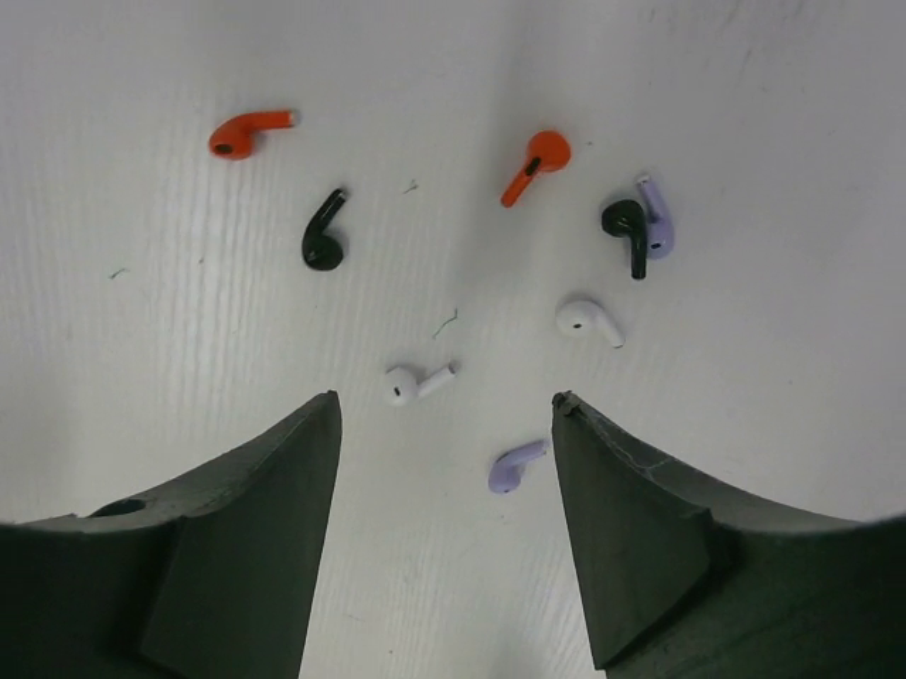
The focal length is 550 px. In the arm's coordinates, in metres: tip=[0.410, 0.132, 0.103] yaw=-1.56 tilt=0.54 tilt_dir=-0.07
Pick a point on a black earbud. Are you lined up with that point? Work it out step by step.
Black earbud: pixel (322, 251)
Going straight down, the gripper lands at: (437, 306)
Offset right in the picture ≈ -0.046 m
Offset up in the picture ≈ 0.026 m
Picture right, in the arm's axes = (cos(yaw), sin(yaw)) = (cos(-1.56), sin(-1.56)) = (0.011, -1.000)
Picture up, in the arm's axes = (-sin(yaw), cos(yaw)) = (1.000, 0.011)
Move = offset right × picture right + offset up × picture up = -0.046 × (0.011, -1.000) + 0.026 × (1.000, 0.011) = (0.025, 0.046) m
Target = tip + move = (0.410, 0.132) + (0.025, 0.046) = (0.435, 0.178) m
Length of the move = √(0.025² + 0.046²) = 0.052 m
Lined up (within 0.02 m)? 0.052 ≥ 0.02, so no
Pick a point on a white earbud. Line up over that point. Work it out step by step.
White earbud: pixel (581, 317)
Going straight down, the gripper lands at: (437, 306)
Offset right in the picture ≈ 0.062 m
Offset up in the picture ≈ -0.005 m
Picture right, in the arm's axes = (cos(yaw), sin(yaw)) = (cos(-1.56), sin(-1.56)) = (0.011, -1.000)
Picture up, in the arm's axes = (-sin(yaw), cos(yaw)) = (1.000, 0.011)
Move = offset right × picture right + offset up × picture up = 0.062 × (0.011, -1.000) + (-0.005) × (1.000, 0.011) = (-0.004, -0.062) m
Target = tip + move = (0.410, 0.132) + (-0.004, -0.062) = (0.406, 0.070) m
Length of the move = √((-0.004)² + (-0.062)²) = 0.062 m
Lined up before the move (within 0.02 m)? 0.062 ≥ 0.02, so no
